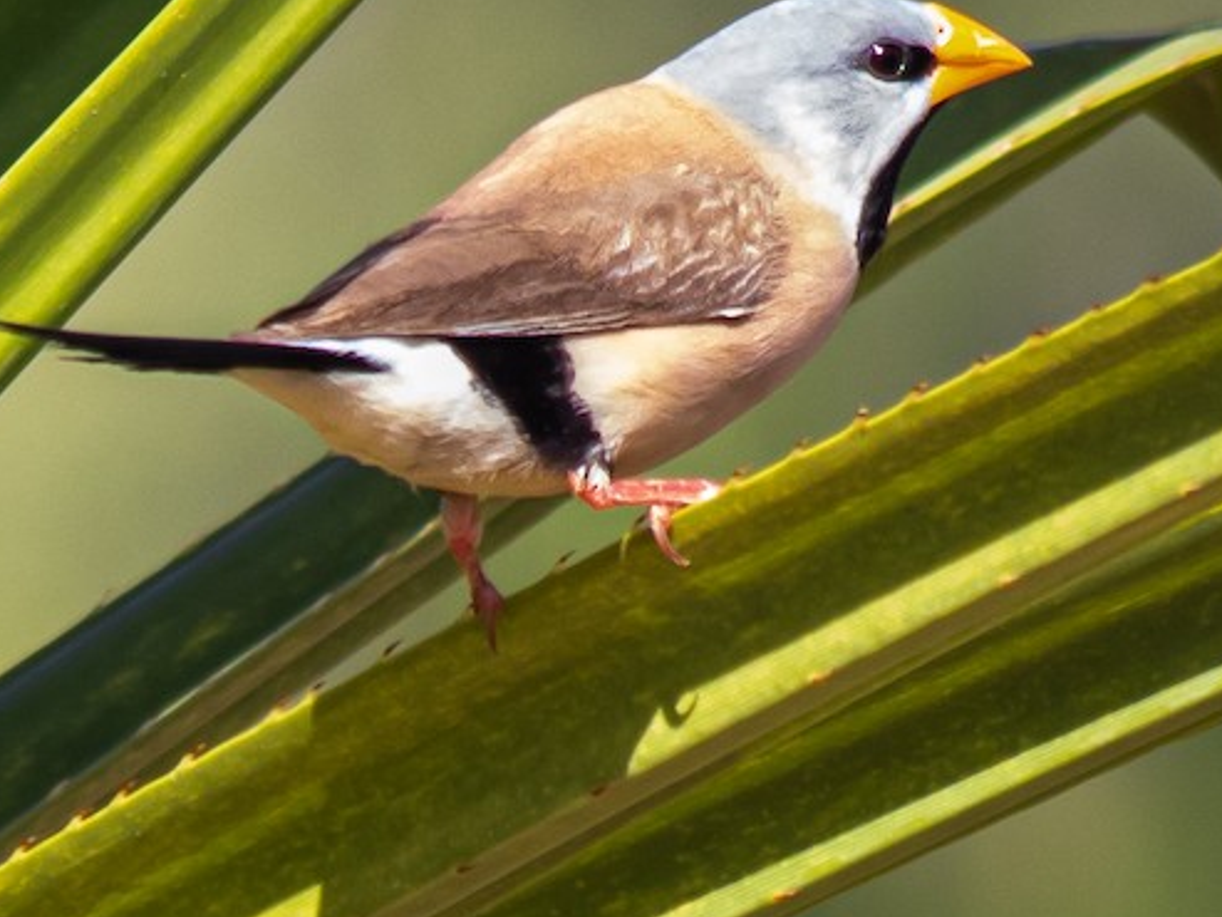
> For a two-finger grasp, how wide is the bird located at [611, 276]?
5.1 centimetres
